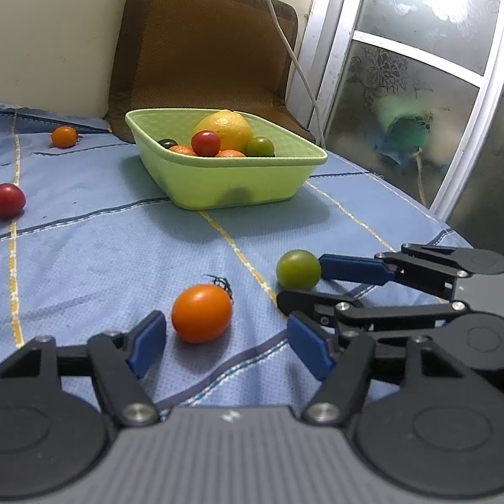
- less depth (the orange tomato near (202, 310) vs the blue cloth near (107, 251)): The orange tomato.
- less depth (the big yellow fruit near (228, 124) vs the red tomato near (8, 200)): The red tomato.
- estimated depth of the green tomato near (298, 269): 19.4 cm.
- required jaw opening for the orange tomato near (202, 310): 3.0 cm.
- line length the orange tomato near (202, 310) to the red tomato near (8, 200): 17.6 cm.
